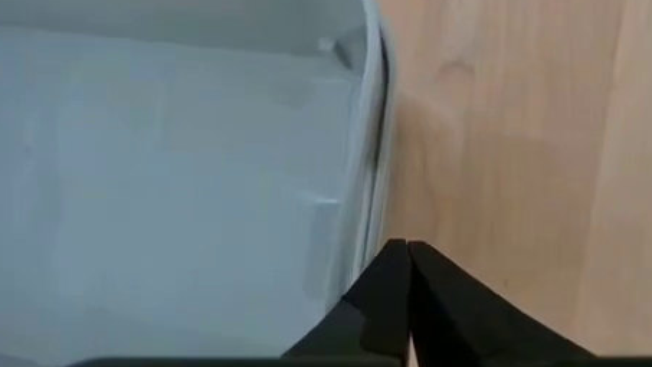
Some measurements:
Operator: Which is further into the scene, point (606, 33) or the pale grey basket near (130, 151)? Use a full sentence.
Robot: Between point (606, 33) and the pale grey basket near (130, 151), the object deeper in the scene is the pale grey basket near (130, 151).
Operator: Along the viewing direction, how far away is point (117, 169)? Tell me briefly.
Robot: The distance from the camera to point (117, 169) is 0.178 m.
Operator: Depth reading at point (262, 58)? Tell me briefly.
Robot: Point (262, 58) sits 0.169 m from the camera.
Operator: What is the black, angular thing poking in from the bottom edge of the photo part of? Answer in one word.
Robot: gripper
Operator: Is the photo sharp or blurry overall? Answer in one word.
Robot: blurry
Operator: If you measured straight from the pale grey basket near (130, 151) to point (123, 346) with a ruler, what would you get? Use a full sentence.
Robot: The actual distance between the pale grey basket near (130, 151) and point (123, 346) is close to 0.071 m.
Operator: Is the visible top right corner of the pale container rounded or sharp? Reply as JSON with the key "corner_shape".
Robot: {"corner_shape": "rounded"}
